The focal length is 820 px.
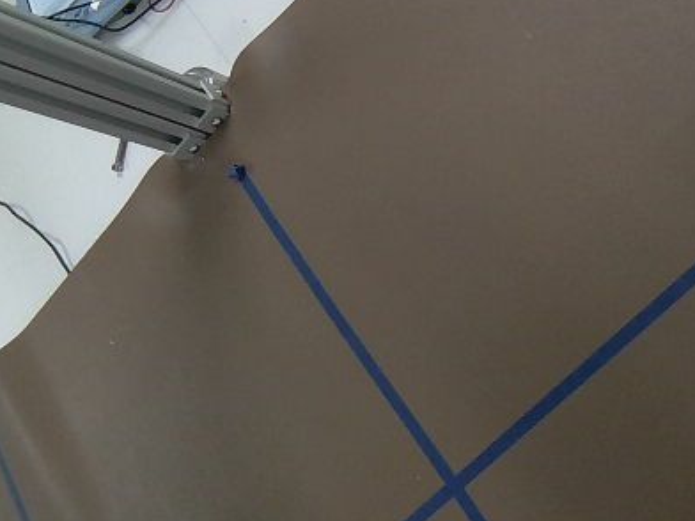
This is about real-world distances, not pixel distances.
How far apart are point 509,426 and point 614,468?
0.076 m

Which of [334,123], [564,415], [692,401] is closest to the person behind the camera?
[692,401]

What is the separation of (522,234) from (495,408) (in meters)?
0.122

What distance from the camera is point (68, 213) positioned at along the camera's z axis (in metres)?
1.010

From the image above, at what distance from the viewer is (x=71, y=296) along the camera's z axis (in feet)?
2.711

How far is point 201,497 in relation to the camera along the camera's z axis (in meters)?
0.704

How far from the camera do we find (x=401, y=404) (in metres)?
0.605

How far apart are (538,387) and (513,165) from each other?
0.512 feet

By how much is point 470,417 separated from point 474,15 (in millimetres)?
296

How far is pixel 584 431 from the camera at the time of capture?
524mm

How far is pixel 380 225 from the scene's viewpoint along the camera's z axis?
632 mm

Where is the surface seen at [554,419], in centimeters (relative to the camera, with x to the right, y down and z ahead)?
(13.7, 10.6, 53.7)

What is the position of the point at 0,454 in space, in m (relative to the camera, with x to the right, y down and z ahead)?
(-0.344, 0.193, 0.859)

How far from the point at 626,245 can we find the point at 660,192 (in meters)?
0.040

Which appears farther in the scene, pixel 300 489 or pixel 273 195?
pixel 273 195

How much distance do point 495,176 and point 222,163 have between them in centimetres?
26.5

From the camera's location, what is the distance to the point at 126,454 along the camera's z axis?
759 mm

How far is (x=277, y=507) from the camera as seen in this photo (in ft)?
2.158

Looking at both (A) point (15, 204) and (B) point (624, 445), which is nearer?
(B) point (624, 445)

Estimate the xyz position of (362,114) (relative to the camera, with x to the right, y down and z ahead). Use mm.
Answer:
(12, -117, 653)

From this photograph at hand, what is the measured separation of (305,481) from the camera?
2.119ft

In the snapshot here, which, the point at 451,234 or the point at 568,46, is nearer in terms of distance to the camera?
the point at 568,46

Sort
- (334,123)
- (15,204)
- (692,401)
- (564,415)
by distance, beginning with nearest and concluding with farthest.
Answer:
(692,401)
(564,415)
(334,123)
(15,204)
